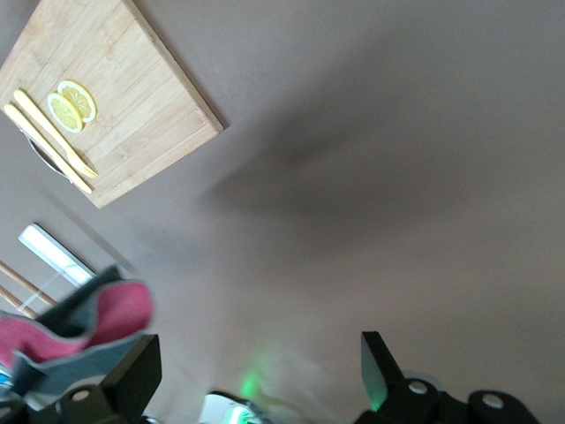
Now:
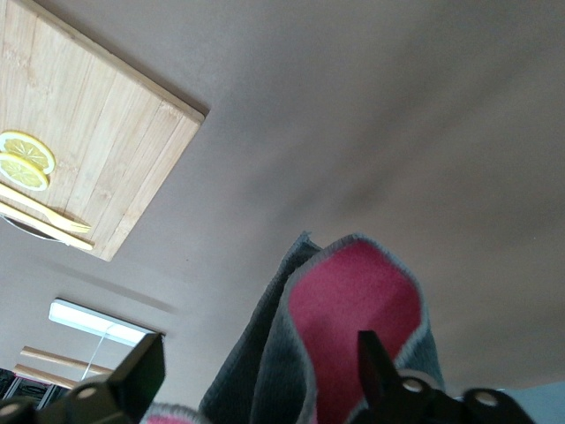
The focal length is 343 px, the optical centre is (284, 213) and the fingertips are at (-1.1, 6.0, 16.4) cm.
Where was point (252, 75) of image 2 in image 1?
[268, 115]
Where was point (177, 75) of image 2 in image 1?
[215, 93]
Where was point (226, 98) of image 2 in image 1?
[244, 122]
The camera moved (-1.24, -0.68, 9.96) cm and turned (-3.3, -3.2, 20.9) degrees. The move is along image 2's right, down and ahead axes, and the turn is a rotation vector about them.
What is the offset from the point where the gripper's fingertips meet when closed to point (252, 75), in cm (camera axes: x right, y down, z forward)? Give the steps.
In image 1: (268, 115)
Lens distortion: small
Without the rotation = (268, 115) rotated by (3.3, 3.2, -20.9) degrees = (249, 103)
Shift in y = 103 - 75 = 28 px
Pixels from centre = 103 - 213 = -110 px
Depth = (focal length * move down - pixels from centre * move ahead) / shift = (343 * (-0.68) - (-110) * 9.96) / 28 = (-233.24 - (-1095.6)) / 28 = 862.36 / 28 = 30.8 cm
Right of the camera = (x - centre x) * depth / focal length = (252 - 284) * 30.8 / 343 = -2.9 cm
Down from the camera = (y - centre y) * depth / focal length = (75 - 213) * 30.8 / 343 = -12.4 cm
From the fingertips = (right, down, depth) - fingertips = (-2.9, -12.4, 30.8) - (-1.1, 6.0, 16.4) = (-1.8, -18.4, 14.4) cm
Between the fingers? no
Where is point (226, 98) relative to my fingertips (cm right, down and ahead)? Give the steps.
In image 1: (244, 122)
Lens distortion: small
Without the rotation = (244, 122) rotated by (3.3, 3.2, -20.9) degrees = (229, 119)
Shift in y = 119 - 98 = 21 px
Pixels from centre = 119 - 213 = -94 px
Depth = (focal length * move down - pixels from centre * move ahead) / shift = (343 * (-0.68) - (-94) * 9.96) / 21 = (-233.24 - (-936.24)) / 21 = 703 / 21 = 33.5 cm
Right of the camera = (x - centre x) * depth / focal length = (226 - 284) * 33.5 / 343 = -5.7 cm
Down from the camera = (y - centre y) * depth / focal length = (98 - 213) * 33.5 / 343 = -11.2 cm
From the fingertips = (right, down, depth) - fingertips = (-5.7, -11.2, 33.5) - (-1.1, 6.0, 16.4) = (-4.6, -17.2, 17.1) cm
Between the fingers? no
